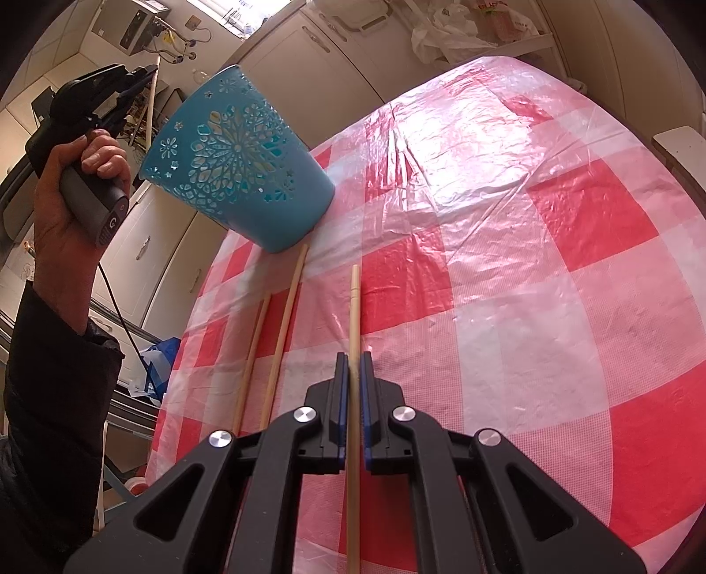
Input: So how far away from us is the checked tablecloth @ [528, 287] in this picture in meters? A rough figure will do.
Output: 0.10
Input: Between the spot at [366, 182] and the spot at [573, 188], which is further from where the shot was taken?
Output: spot at [366, 182]
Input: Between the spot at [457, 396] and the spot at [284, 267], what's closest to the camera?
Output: spot at [457, 396]
